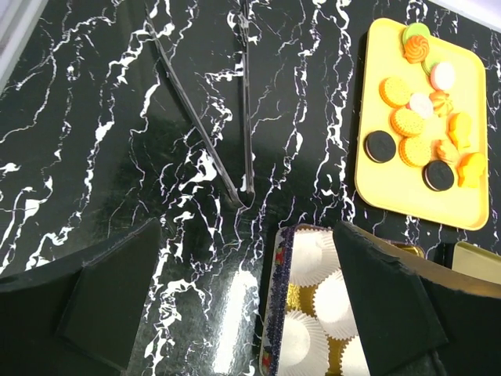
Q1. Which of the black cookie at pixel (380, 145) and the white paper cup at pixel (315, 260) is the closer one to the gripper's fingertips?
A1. white paper cup

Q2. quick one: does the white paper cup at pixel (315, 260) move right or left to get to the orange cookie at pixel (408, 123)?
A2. right

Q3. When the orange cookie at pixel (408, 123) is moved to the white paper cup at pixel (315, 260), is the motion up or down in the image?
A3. down

